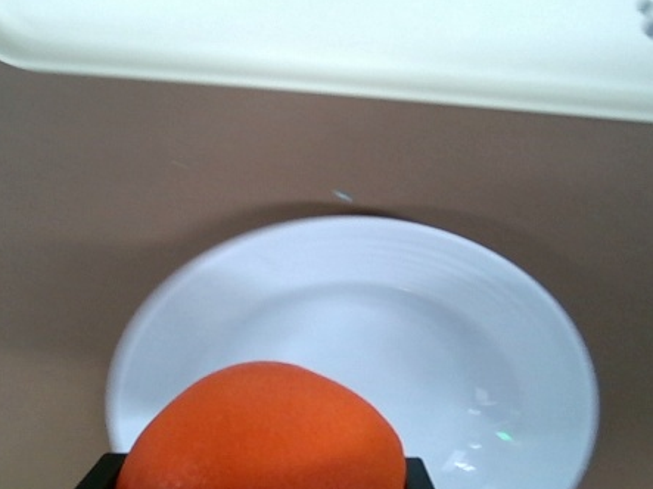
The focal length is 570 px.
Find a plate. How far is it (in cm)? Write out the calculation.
Position in the image: (397, 308)
Opposite edges: (142, 307), (596, 415)
Apparent size = sqrt((596 - 142)^2 + (415 - 307)^2) = 467 px
Real size ≈ 20.4 cm
Depth = focal length * real size / apparent size = 570 * 20.4 / 467 = 24.9 cm
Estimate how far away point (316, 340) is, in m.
0.266
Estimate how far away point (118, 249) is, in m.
0.262
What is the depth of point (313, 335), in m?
0.264
